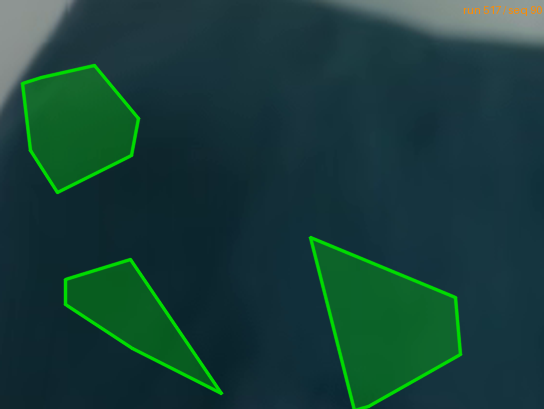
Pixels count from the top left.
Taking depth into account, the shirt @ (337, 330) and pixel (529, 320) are 5.2 centimeters apart.
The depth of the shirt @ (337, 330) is 32.7 centimeters.
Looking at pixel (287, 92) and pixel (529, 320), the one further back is pixel (287, 92).
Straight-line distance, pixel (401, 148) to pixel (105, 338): 10.3 centimeters.
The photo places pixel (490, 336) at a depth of 31.6 centimeters.
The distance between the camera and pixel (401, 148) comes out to 34.9 centimeters.
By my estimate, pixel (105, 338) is 34.3 centimeters from the camera.
